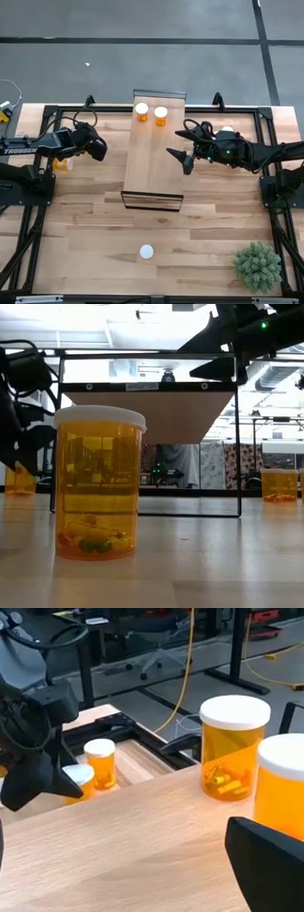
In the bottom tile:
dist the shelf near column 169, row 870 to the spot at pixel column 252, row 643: 445 cm
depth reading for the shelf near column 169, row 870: 22 cm
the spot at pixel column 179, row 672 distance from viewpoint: 361 cm
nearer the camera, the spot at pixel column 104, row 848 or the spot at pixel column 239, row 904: the spot at pixel column 239, row 904
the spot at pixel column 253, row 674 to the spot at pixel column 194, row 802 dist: 342 cm
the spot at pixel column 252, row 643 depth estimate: 432 cm
